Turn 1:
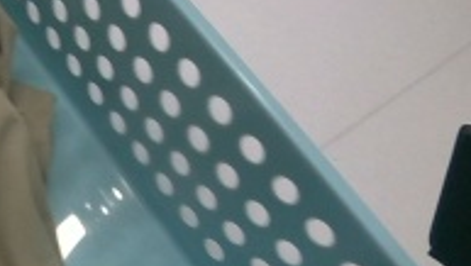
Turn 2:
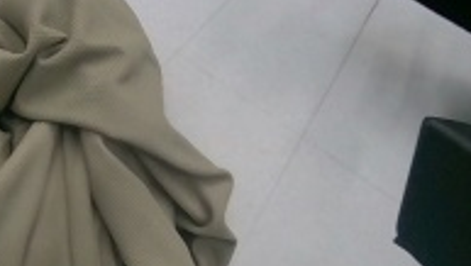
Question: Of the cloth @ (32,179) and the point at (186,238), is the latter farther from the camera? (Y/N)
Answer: Y.

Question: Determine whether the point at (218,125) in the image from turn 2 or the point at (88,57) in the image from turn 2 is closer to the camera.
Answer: point at (88,57) in the image from turn 2

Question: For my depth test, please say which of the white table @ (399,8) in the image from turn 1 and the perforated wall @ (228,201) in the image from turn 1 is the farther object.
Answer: white table

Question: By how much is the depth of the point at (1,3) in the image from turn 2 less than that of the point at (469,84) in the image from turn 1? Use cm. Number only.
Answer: 12.5

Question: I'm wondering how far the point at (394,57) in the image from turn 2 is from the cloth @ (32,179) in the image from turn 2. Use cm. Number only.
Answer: 34.6

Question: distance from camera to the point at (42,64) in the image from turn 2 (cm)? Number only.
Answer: 17.0

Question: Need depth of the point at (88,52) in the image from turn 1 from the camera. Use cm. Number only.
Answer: 19.4

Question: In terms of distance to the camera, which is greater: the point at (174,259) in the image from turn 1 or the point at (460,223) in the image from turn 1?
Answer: point at (174,259) in the image from turn 1

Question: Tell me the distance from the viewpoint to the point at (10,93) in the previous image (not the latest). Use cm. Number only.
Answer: 19.2

